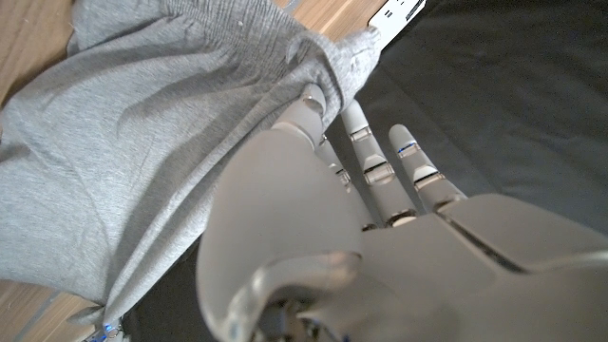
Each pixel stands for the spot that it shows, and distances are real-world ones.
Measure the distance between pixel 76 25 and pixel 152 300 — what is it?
839 mm

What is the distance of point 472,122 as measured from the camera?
18.67 inches

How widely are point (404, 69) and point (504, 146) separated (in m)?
0.277

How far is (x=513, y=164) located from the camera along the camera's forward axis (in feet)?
1.445

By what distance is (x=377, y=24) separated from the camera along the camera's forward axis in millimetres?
504

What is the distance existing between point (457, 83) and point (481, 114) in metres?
0.087

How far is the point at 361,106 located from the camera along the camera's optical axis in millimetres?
565

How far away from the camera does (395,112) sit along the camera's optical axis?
0.534 m

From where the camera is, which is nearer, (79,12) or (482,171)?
(79,12)

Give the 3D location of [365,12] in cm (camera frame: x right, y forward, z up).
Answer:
(13.7, 47.8, 35.1)

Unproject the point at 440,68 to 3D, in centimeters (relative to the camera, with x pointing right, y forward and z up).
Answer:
(33.1, 51.4, 25.2)

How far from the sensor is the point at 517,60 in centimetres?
45.7

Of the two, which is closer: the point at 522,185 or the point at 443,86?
the point at 522,185

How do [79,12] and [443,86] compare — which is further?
[443,86]

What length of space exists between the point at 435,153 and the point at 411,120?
93 mm

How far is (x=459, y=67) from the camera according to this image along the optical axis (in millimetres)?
499

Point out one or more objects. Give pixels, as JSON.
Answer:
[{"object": "shorts", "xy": [161, 133]}]

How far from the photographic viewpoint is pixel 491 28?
484 millimetres
